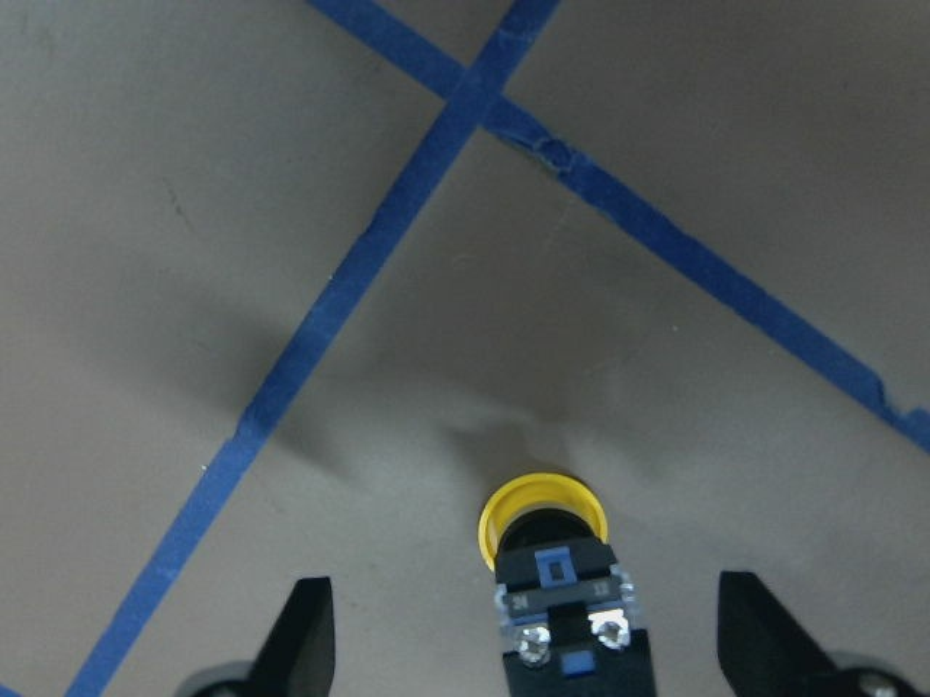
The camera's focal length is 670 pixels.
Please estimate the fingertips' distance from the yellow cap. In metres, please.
0.044m
